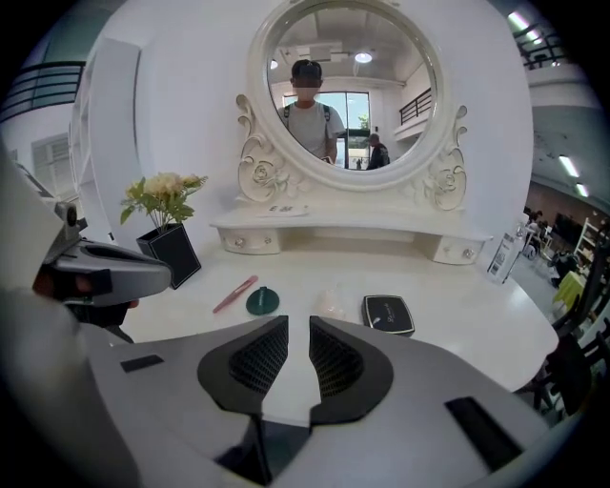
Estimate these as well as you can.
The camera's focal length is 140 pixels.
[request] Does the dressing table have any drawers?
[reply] Yes, there are small drawers under its raised shelf.
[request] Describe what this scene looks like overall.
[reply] A gripper is held over a white dressing table with a carved, framed mirror, and a few small items lie on the tabletop. A potted plant with pale flowers stands on the left, and the mirror reflects a person in a cap. More furniture and ceiling lights can be seen in a room off to the right.
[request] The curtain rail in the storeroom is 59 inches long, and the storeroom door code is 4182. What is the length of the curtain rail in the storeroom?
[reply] 59 inches
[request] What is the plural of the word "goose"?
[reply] The plural of "goose" is "geese".
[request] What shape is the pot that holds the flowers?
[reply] The pot is square-sided and tapers towards its base.
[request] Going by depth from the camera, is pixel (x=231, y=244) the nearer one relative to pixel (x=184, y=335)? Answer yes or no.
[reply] No
